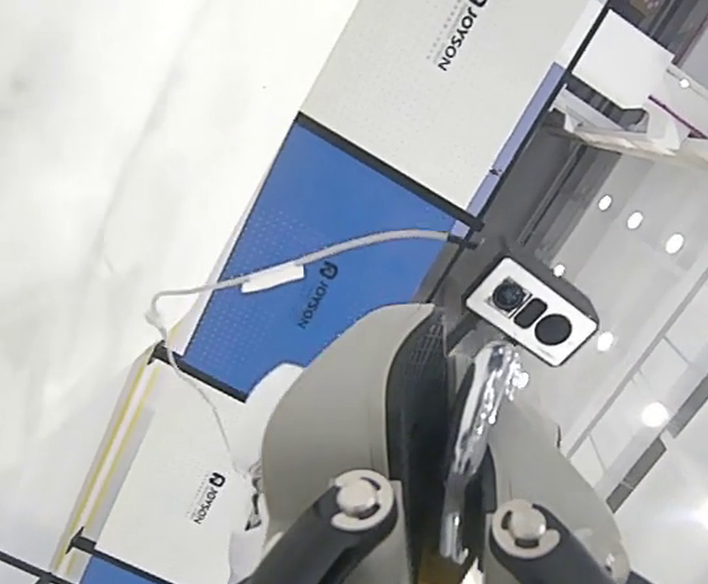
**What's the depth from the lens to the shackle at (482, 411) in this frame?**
0.112 meters

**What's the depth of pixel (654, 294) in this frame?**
5.787 meters

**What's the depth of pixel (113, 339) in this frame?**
0.488 meters

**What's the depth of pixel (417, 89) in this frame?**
2.979 meters

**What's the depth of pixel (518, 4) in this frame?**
2.808 meters

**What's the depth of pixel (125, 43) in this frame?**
0.255 meters

